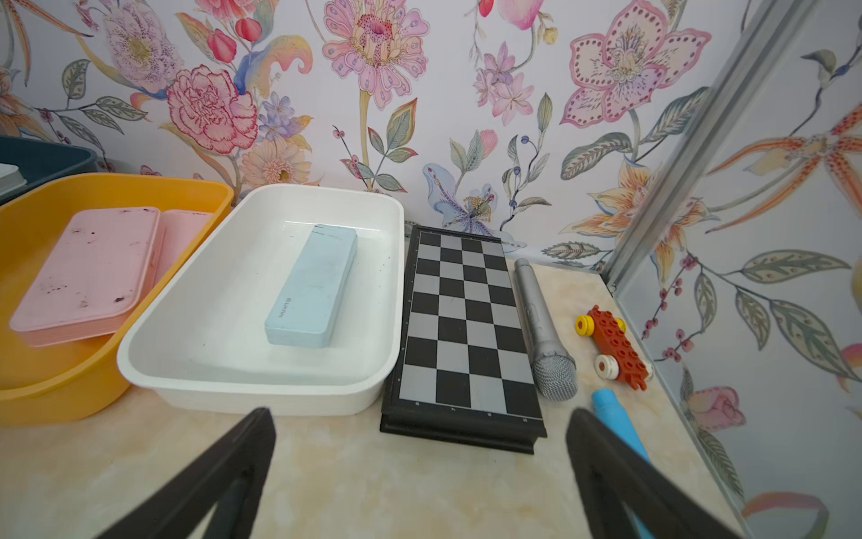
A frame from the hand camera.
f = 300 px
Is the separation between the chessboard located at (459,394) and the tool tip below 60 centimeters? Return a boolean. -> True
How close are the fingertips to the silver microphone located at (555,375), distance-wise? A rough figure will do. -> The silver microphone lies roughly 29 centimeters from the fingertips.
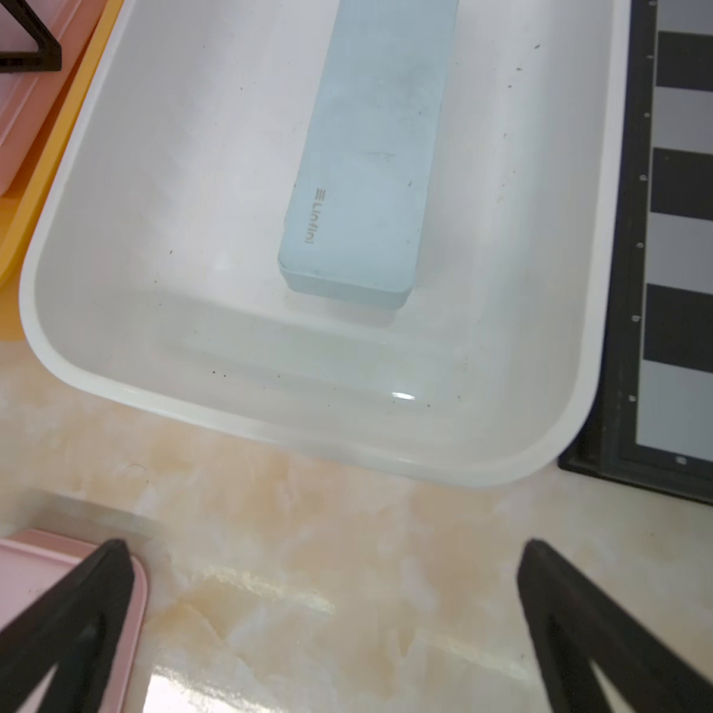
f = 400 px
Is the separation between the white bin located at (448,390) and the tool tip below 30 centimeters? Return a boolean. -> True
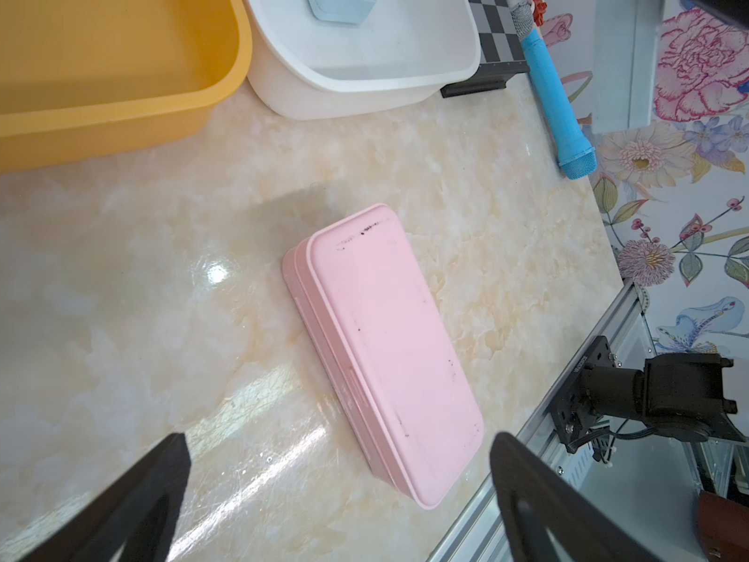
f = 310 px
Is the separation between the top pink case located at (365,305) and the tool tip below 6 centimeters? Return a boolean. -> False
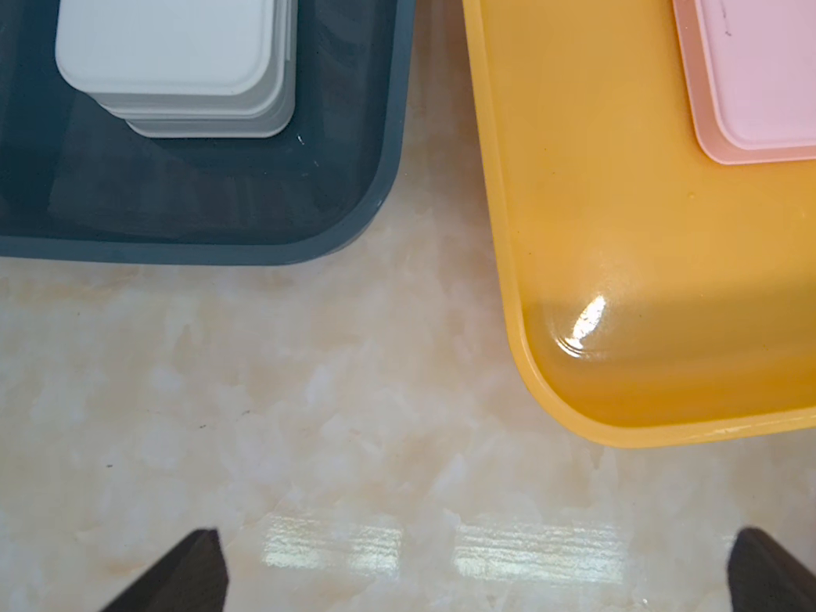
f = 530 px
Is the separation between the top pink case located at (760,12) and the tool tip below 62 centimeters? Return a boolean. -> True
